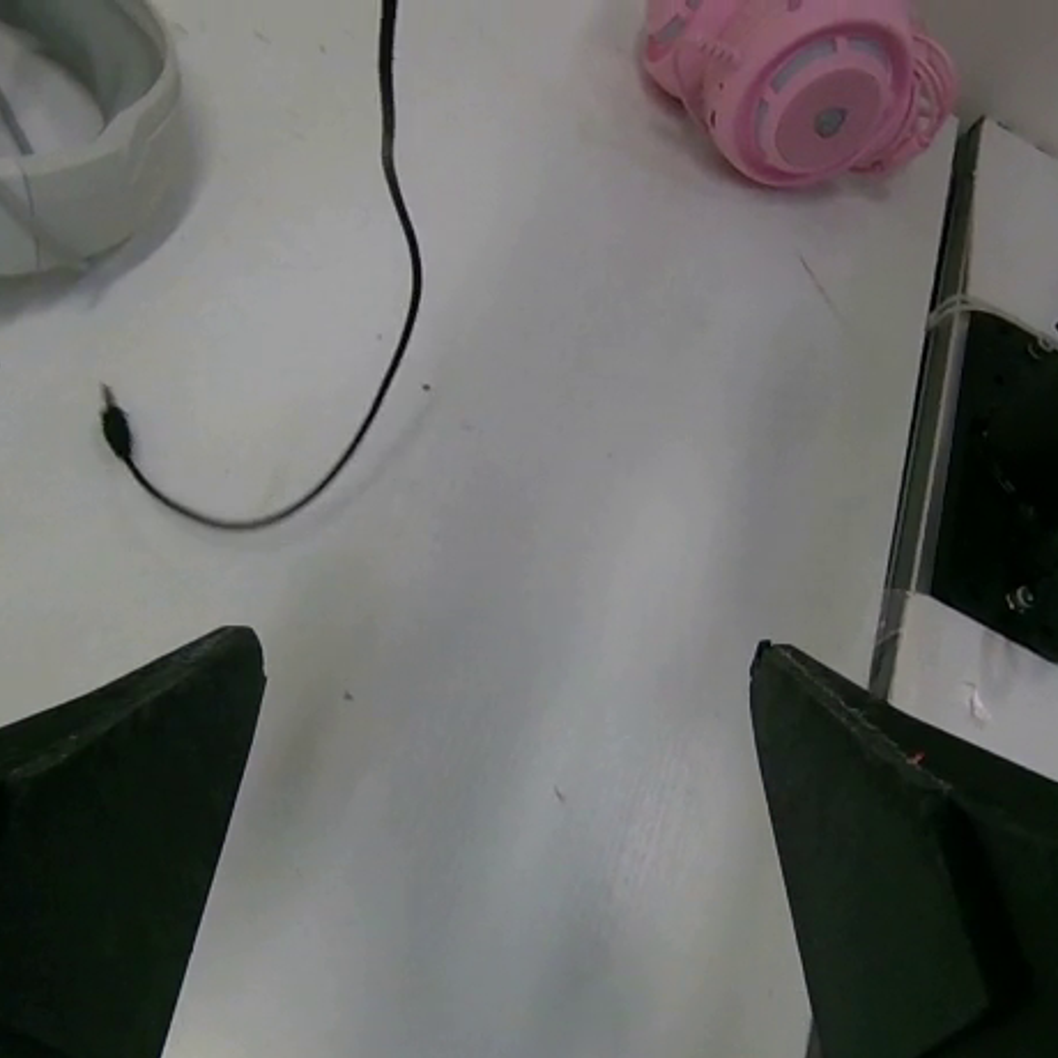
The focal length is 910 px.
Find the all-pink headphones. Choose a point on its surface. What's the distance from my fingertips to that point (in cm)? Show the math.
Where the fingertips would meet: at (501, 661), depth ≈ 14.9 cm
All-pink headphones: at (810, 90), depth ≈ 42.9 cm
Ahead = object depth - fingertip depth = 42.9 - 14.9 = 28.0 cm
Right of the fingertips ≈ 13.7 cm
Down from the fingertips ≈ -24.1 cm
Total distance = √(ahead² + right² + down²) = √(28.0² + 13.7² + (-24.1)²) = 39.4 cm
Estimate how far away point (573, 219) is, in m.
0.44
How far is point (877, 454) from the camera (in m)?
0.44
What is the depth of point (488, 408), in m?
0.38
